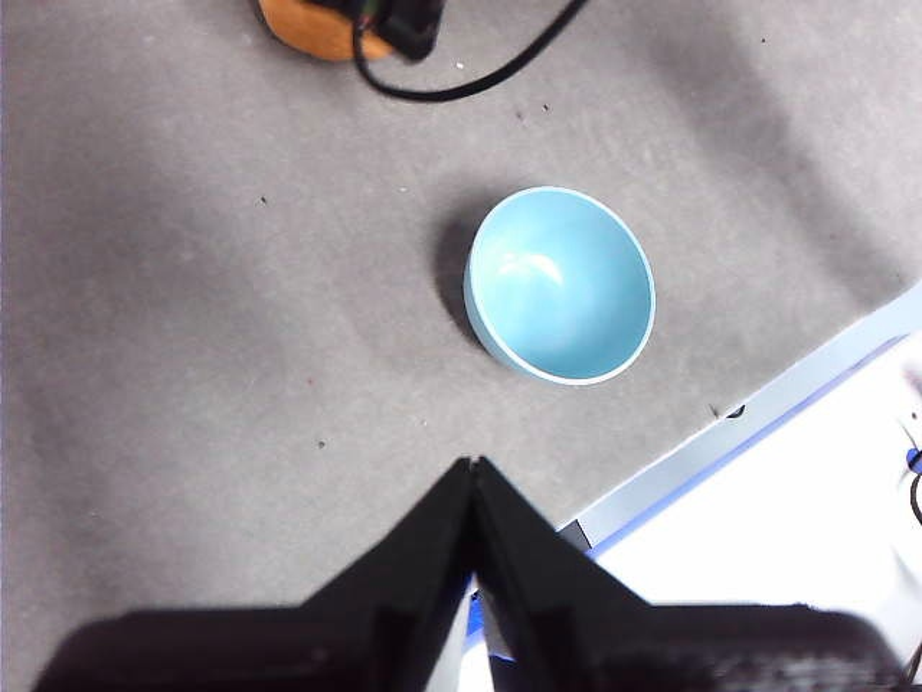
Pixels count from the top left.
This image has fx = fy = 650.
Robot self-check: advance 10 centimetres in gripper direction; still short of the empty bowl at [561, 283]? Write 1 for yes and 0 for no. 1
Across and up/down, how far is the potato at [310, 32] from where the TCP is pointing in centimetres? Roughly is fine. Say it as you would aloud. Ten centimetres left, eleven centimetres up.
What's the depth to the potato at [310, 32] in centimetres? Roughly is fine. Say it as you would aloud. Thirty-nine centimetres.
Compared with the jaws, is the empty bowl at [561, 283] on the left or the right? Right.
